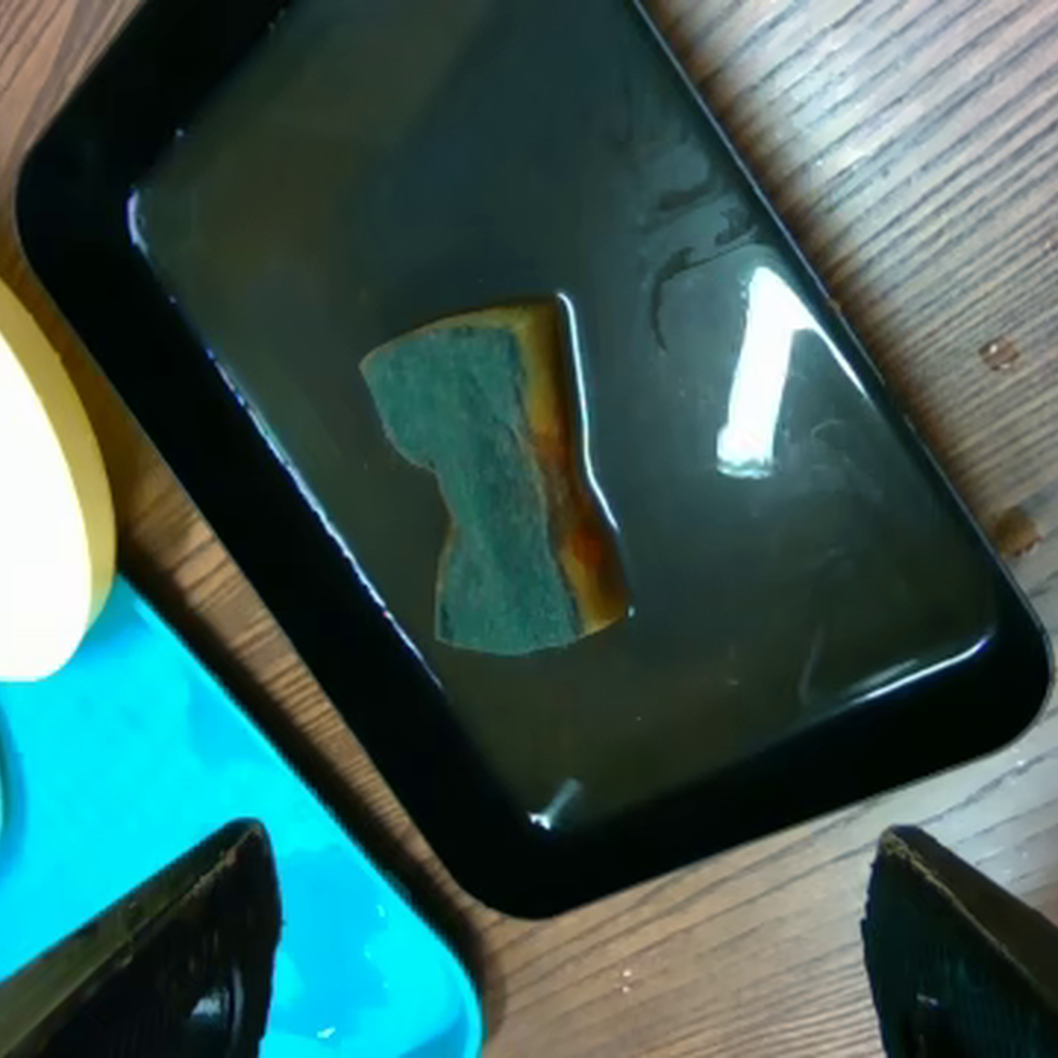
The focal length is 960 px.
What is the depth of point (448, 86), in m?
0.258
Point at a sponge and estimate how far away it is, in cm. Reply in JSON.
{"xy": [468, 380], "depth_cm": 25.5}
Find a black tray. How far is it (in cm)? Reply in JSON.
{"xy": [330, 171], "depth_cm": 27.8}
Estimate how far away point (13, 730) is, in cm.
41.8
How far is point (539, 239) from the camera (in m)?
0.262
